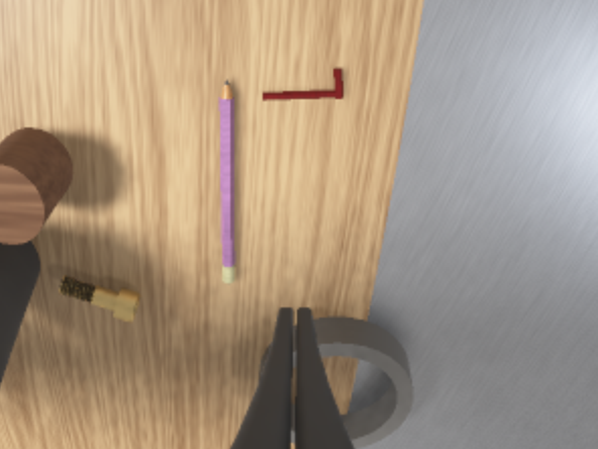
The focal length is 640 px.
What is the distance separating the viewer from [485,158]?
12.77 inches

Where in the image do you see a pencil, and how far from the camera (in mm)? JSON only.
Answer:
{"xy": [227, 183], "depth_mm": 327}

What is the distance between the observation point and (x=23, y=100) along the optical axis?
31.1 centimetres

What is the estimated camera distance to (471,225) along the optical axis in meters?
0.345

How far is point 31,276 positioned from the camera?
13.54 inches

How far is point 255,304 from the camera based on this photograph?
37.4cm

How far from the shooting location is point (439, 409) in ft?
1.372

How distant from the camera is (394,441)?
436 mm

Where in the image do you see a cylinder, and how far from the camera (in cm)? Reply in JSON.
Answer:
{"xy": [19, 185], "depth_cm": 28.6}

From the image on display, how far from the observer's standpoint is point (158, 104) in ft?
1.024

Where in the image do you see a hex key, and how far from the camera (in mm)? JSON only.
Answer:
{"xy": [312, 94], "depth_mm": 305}

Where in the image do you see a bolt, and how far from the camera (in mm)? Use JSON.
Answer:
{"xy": [104, 298], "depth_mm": 357}
